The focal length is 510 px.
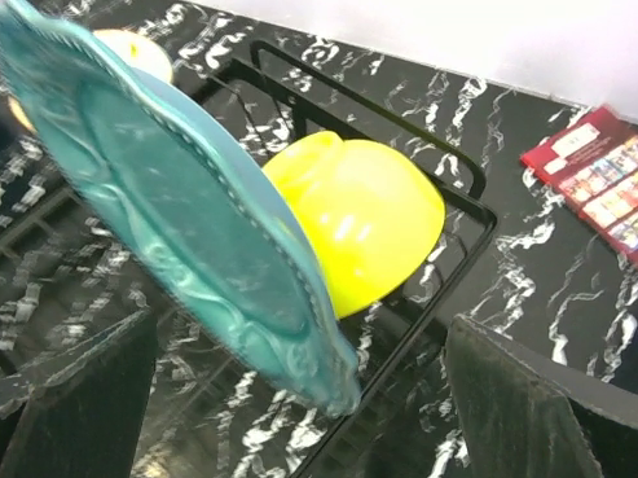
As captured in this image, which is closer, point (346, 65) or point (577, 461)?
point (577, 461)

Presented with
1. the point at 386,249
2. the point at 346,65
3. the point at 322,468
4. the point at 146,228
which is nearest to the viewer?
the point at 386,249

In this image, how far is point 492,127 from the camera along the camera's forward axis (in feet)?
2.088

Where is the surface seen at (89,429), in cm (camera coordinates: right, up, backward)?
(-4.7, -3.9, -10.1)

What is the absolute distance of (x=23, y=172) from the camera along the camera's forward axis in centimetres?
61.2

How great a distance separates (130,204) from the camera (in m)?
0.269

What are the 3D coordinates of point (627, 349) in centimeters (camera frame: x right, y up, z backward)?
(29.6, -10.6, -48.9)

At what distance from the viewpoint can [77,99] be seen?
0.209 meters

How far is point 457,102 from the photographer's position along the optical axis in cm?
65.8

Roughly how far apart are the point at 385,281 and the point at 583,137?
0.495 meters

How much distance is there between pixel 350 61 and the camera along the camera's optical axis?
0.702m

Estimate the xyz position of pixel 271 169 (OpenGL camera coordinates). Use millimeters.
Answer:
(-26, 37, -272)

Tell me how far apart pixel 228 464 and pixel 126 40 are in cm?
58.5

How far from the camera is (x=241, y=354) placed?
27.6cm

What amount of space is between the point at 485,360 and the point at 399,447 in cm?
36.7

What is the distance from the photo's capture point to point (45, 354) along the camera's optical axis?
1.615ft

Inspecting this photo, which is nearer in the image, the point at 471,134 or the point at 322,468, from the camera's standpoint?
the point at 322,468

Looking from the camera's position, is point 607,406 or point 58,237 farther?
point 58,237

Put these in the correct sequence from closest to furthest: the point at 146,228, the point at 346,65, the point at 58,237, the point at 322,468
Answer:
the point at 146,228 < the point at 322,468 < the point at 58,237 < the point at 346,65

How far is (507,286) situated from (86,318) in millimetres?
437

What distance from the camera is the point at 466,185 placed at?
0.591 metres

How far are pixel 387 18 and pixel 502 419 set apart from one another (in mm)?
648

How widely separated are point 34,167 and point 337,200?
531mm
